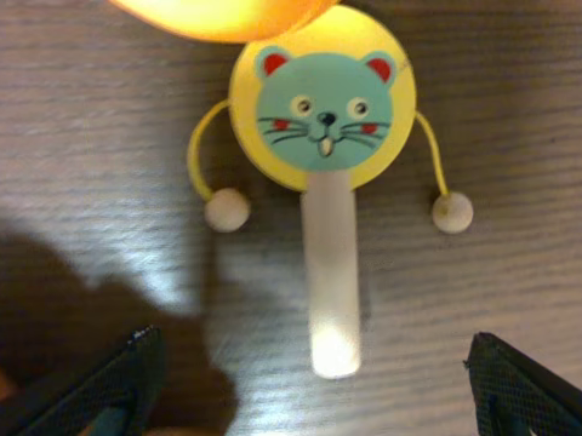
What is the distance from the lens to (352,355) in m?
0.117

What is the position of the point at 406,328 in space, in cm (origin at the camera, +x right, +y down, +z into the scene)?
(3.9, 3.7, 13.0)

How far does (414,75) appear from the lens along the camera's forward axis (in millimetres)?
114

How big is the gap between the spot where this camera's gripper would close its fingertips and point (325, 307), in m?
0.023

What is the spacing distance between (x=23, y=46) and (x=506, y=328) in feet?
0.561

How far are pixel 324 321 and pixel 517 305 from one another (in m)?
0.068

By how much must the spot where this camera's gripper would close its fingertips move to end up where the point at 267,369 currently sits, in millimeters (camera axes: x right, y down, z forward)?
(-13, 16, 35)

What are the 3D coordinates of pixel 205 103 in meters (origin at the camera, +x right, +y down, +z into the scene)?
(-0.024, -0.033, 0.114)

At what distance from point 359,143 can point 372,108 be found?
10 mm

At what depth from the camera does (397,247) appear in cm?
12.5

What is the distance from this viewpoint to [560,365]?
0.438 ft

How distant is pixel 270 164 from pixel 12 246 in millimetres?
81

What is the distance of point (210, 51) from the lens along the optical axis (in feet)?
0.367

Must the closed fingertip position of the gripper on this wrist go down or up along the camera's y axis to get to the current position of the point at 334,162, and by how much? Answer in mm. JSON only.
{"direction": "up", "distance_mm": 50}

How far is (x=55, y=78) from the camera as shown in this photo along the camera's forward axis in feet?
0.368

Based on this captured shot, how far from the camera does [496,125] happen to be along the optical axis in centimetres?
11.8

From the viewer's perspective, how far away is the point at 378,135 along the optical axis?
110 millimetres

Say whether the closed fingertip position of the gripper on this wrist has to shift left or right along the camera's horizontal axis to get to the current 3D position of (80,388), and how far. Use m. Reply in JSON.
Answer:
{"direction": "left", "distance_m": 0.041}

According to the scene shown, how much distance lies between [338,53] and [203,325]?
0.300ft

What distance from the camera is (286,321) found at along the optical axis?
0.127 meters

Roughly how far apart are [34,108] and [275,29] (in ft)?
0.253

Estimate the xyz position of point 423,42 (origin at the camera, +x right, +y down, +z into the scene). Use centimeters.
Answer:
(3.9, -5.2, 11.3)
